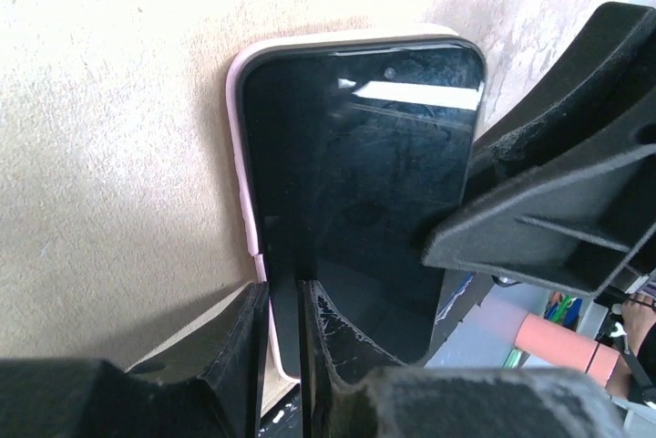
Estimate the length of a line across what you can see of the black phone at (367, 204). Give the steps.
True span ≈ 7.6 cm
Edge pixels: (244, 216), (462, 195)
Span in the image = √((462 - 244)² + (216 - 195)²) = 219 px
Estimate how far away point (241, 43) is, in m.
0.12
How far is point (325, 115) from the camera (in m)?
0.11
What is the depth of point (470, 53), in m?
0.11
